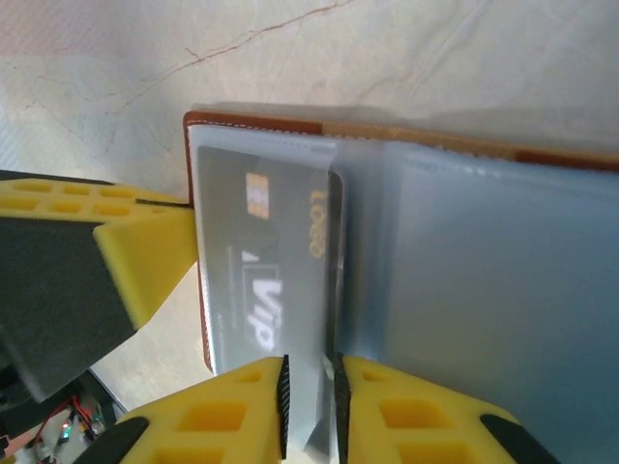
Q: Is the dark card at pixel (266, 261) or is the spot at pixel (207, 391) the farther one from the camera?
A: dark card at pixel (266, 261)
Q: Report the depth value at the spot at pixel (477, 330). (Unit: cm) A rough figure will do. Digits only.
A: 8
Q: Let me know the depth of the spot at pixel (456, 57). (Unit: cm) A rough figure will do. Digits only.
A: 7
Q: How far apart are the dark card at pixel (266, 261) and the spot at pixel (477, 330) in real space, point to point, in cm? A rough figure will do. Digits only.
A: 5
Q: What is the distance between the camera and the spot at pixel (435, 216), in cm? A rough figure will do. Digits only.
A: 7
